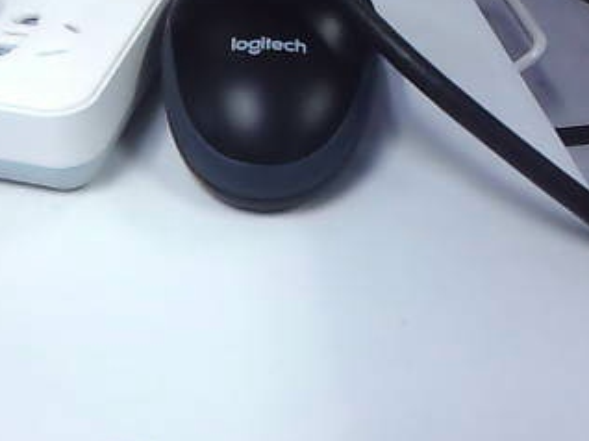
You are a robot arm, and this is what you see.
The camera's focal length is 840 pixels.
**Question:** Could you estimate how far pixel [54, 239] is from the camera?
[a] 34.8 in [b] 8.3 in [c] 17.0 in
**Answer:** b

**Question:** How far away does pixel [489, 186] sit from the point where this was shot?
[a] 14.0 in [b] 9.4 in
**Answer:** b

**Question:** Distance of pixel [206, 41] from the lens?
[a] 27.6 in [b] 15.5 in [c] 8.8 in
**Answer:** c

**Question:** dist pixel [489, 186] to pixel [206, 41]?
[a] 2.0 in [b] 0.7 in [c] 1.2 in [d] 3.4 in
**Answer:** d

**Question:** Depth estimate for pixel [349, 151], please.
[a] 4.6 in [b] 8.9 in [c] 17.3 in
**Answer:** b

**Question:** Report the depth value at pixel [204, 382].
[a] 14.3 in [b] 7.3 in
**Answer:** b

